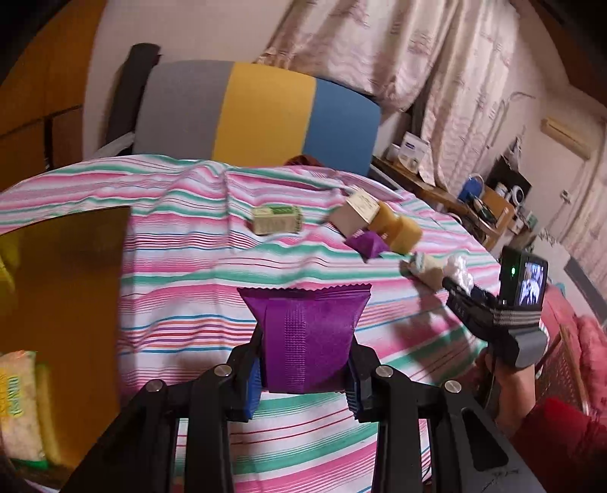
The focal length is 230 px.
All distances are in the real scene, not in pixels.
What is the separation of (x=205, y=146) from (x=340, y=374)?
0.99 metres

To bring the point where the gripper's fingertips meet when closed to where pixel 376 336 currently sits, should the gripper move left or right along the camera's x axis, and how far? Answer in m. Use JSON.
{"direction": "right", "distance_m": 0.082}

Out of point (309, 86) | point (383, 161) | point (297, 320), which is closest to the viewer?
point (297, 320)

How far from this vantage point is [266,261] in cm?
26.7

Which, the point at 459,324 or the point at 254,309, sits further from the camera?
the point at 459,324

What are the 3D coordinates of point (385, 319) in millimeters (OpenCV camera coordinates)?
(100, 65, 263)

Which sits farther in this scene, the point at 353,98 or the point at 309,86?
the point at 353,98

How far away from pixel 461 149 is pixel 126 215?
1.89m

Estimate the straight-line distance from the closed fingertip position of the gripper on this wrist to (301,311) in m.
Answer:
0.04

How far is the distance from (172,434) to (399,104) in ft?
4.66

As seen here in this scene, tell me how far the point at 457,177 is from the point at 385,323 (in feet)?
5.87

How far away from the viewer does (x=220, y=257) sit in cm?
26.1

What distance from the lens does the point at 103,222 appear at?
202 millimetres

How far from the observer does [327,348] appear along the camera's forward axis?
0.293 feet

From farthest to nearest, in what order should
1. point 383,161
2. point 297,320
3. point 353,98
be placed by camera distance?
point 383,161 → point 353,98 → point 297,320

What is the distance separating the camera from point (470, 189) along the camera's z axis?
5.263 feet

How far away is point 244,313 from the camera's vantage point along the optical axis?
0.21 m

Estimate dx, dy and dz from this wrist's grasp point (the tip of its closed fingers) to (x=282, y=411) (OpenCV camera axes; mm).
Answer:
(-14, 77, 22)

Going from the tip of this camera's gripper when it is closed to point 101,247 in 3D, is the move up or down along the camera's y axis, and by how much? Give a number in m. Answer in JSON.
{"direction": "up", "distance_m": 0.054}

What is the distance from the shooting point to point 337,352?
0.09 metres

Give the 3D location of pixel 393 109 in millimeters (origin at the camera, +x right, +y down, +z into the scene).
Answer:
(509, -871, 1008)

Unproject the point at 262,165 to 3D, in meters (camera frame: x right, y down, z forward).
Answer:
(-0.169, -0.429, 0.923)

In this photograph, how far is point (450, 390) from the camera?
0.06m

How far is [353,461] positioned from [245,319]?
0.16m

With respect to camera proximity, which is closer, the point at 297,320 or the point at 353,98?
the point at 297,320

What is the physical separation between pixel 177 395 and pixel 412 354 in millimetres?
242

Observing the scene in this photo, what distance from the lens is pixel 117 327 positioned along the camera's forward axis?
112 millimetres
